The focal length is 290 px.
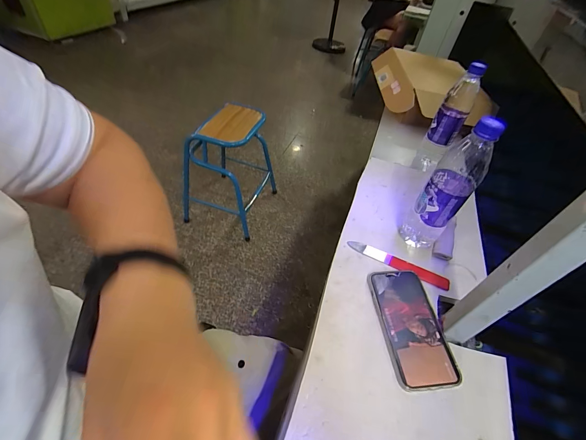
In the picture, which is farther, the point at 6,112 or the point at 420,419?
the point at 420,419

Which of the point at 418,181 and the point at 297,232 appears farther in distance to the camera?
the point at 297,232

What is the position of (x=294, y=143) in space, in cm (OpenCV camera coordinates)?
(0.8, -53.0, 198.5)

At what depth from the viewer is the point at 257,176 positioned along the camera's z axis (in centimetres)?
172.3

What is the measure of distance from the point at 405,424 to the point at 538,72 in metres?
0.96

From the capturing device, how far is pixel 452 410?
1.124ft

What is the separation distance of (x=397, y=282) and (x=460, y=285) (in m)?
0.12

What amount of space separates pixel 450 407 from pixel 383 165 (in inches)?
19.21

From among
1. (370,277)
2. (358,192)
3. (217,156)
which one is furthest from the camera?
(217,156)

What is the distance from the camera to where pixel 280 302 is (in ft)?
3.92

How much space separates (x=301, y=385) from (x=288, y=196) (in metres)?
1.40

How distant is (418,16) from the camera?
6.198ft

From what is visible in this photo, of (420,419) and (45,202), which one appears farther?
(420,419)

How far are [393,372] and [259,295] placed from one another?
0.89m

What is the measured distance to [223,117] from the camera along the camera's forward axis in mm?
1315

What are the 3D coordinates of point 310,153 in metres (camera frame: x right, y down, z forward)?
(0.116, -0.449, 1.943)

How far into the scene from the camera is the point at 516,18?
3.654ft

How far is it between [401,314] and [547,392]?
27.8cm

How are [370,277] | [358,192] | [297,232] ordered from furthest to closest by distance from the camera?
[297,232] > [358,192] > [370,277]

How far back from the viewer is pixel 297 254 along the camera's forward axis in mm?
1366

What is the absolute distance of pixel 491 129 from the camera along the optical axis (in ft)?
1.17

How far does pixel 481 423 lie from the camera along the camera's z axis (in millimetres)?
336

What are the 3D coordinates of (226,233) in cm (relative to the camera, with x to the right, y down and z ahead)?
(-32.6, 6.6, 139.9)
